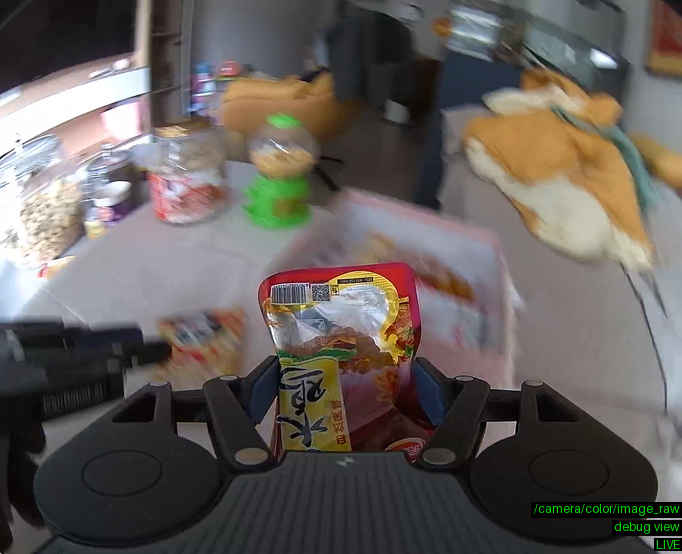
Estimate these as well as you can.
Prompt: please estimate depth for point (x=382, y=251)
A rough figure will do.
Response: 35 centimetres

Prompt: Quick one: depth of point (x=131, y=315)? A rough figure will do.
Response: 27 centimetres

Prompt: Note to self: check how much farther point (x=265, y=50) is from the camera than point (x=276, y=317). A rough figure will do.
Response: 279 centimetres

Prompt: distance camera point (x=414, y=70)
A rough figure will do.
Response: 130 centimetres

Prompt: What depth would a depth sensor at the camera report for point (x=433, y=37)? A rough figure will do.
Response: 330 centimetres

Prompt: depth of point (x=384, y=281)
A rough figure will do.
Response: 14 centimetres

